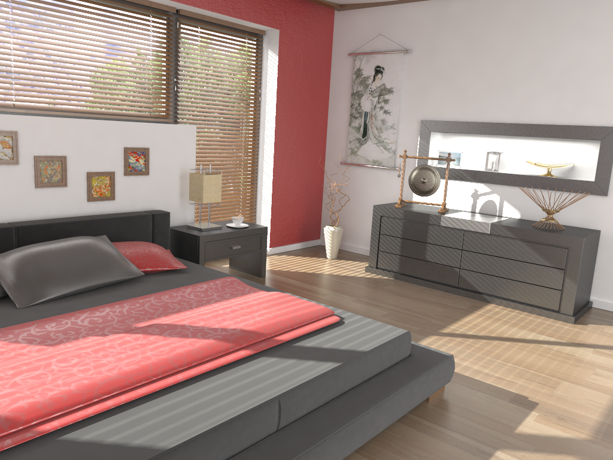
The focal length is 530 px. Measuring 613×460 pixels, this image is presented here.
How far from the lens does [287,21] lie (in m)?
4.89

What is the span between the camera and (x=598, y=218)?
403 cm

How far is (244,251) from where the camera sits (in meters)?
4.19

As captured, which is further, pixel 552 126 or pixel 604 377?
pixel 552 126

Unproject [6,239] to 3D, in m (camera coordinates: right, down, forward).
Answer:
(-1.73, 0.06, 3.06)

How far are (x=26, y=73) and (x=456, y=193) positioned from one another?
3.48 metres

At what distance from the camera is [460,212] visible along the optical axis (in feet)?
14.7

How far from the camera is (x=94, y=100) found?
3808mm

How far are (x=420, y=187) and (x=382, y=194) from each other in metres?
0.71

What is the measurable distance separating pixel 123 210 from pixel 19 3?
1453 mm

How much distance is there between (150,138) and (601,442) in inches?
130

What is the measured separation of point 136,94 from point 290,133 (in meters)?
1.60

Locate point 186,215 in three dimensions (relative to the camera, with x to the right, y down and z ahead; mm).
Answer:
(-960, -117, 4246)

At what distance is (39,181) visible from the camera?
3319mm

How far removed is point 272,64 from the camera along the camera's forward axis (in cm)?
494

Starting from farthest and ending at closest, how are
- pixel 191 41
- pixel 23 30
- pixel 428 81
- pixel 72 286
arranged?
pixel 428 81
pixel 191 41
pixel 23 30
pixel 72 286

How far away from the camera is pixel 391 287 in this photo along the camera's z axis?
14.1 ft

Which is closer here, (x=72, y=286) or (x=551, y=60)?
(x=72, y=286)

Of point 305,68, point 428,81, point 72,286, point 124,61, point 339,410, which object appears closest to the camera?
point 339,410

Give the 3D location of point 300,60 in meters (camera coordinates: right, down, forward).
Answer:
(-0.05, -1.63, 5.12)

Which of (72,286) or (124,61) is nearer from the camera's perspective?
(72,286)

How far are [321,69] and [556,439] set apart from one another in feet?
13.5

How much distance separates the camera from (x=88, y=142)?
3.53 m
